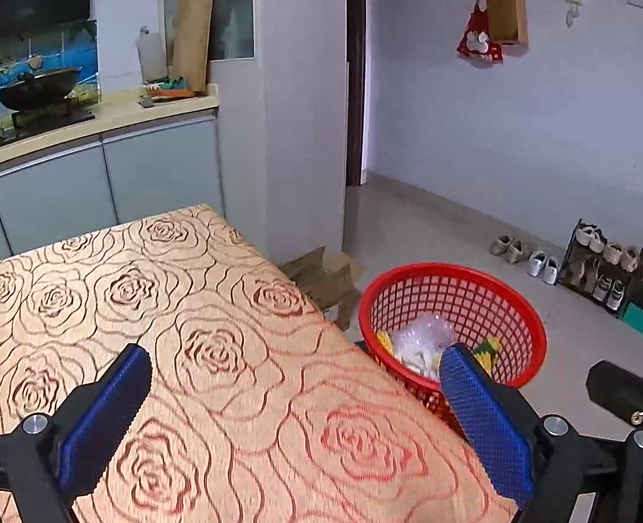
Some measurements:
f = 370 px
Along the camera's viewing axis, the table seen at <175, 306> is 348 mm out.
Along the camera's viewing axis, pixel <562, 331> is 1263 mm out.
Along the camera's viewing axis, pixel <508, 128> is 1676 mm out.
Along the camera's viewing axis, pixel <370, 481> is 206 mm out.
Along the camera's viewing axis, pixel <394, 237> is 1890 mm out.
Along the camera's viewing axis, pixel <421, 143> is 2143 mm out.
